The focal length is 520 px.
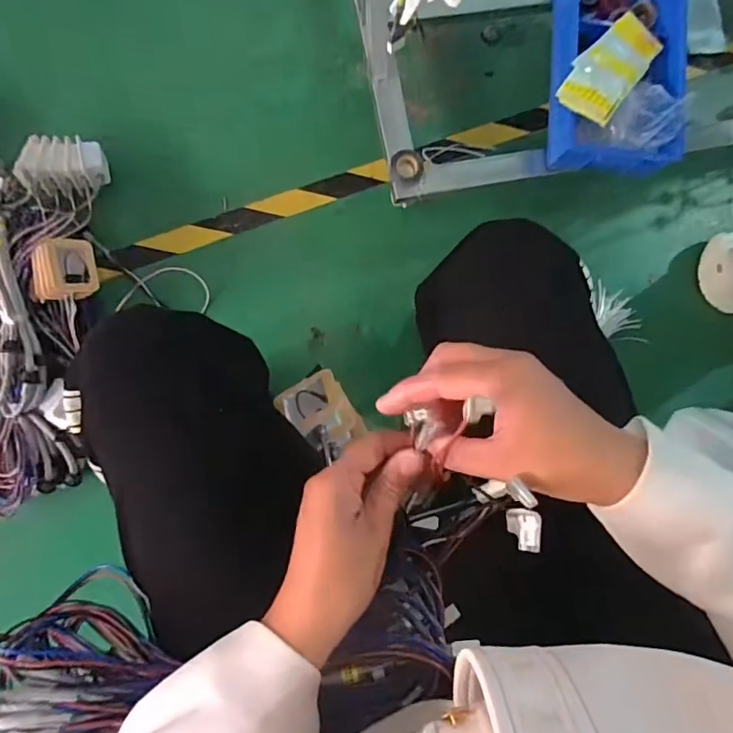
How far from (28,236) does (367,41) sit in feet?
2.050

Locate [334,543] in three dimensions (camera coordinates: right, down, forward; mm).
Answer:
(-18, 99, 287)

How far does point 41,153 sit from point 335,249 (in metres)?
0.497

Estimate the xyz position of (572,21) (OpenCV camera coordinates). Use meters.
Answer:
(0.338, -0.566, 0.854)

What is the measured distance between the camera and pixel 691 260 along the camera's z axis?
1.005 m

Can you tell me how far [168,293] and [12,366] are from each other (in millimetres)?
260

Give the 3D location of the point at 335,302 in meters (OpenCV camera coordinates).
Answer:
(-0.057, -0.116, 0.949)

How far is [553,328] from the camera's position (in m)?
0.444

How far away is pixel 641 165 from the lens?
85.3 centimetres

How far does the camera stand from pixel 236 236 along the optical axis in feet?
3.041

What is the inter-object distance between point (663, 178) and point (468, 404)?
1.069 metres

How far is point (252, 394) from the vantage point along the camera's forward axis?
1.461 ft

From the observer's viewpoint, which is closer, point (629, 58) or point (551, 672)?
point (551, 672)

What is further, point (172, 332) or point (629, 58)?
point (629, 58)

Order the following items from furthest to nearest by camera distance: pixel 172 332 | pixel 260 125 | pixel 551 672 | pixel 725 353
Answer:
pixel 725 353, pixel 260 125, pixel 172 332, pixel 551 672

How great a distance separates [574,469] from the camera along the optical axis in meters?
0.269

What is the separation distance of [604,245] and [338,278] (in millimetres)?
552

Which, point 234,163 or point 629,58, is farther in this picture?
point 234,163

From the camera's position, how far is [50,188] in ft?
2.800

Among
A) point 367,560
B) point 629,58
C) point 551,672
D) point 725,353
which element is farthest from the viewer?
point 725,353

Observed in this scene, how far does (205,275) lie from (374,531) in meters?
0.735

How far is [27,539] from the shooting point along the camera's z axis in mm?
1157

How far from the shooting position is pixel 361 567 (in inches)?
11.20
